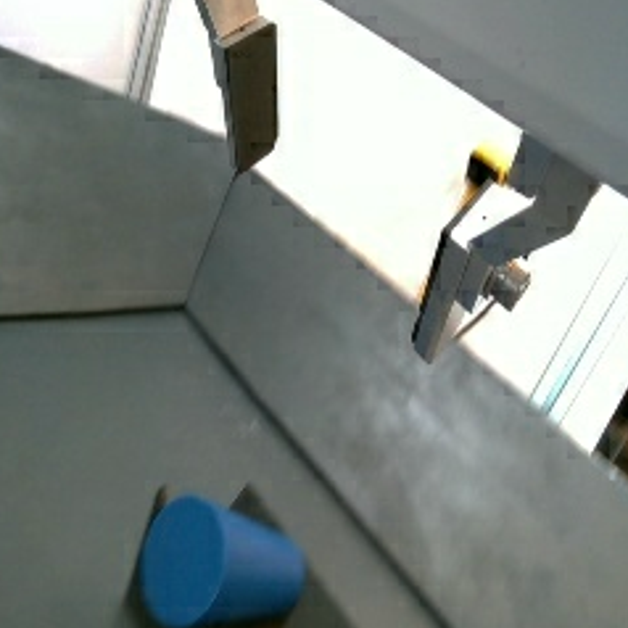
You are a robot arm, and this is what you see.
**Question:** From the camera, how far is the surface at (27, 434)?
**Answer:** 31.7 centimetres.

**Question:** what depth is the surface at (383, 402) at
**Answer:** 47.6 centimetres.

**Question:** Distance from the surface at (436, 391) to the surface at (431, 217)?
**Answer:** 21.5 centimetres.

**Question:** Can you tell how far the surface at (238, 600) is from the camera?
**Answer:** 19.4 centimetres.

**Question:** How far does the camera sit from the surface at (407, 426)?
**Answer:** 46.3 centimetres.

**Question:** Camera-to-surface at (550, 521) range?
**Answer:** 41.0 centimetres.

**Question:** For this photo, is the surface at (436, 391) or the surface at (431, 217) closer to the camera?
**Answer:** The surface at (436, 391).

